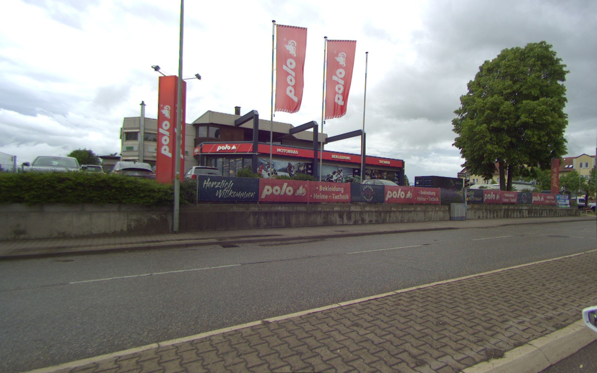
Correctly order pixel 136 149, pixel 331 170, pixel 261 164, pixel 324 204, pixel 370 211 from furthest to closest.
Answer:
pixel 331 170 > pixel 136 149 > pixel 261 164 > pixel 370 211 > pixel 324 204

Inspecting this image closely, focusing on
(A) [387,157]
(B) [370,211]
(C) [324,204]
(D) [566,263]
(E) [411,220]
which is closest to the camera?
(D) [566,263]

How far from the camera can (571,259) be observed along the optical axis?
255 inches

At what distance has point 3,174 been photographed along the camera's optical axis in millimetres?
8775

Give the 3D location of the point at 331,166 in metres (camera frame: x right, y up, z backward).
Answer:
(3.58, 2.55, -35.87)

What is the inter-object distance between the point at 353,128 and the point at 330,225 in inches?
1061

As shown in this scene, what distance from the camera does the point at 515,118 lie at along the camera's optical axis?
3086 centimetres

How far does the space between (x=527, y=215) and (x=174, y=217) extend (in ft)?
85.0

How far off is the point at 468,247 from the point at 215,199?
9.14m

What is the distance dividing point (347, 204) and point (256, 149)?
1685 centimetres

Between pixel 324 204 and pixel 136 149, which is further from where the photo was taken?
pixel 136 149

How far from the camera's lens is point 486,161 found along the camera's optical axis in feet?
124

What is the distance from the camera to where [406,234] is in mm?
12140

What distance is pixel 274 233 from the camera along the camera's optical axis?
11.0 metres

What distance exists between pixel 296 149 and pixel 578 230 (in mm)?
23533

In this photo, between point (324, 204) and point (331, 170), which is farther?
point (331, 170)

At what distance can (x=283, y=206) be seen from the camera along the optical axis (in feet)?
44.5

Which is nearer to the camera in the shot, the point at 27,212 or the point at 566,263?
the point at 566,263

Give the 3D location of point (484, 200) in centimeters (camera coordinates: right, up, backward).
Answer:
(1356, -87, -2263)

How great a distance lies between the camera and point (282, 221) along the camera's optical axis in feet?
44.0

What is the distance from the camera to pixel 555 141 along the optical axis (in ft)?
104

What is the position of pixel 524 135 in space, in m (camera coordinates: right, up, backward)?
(22.30, 5.12, -30.48)

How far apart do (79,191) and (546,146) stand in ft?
127
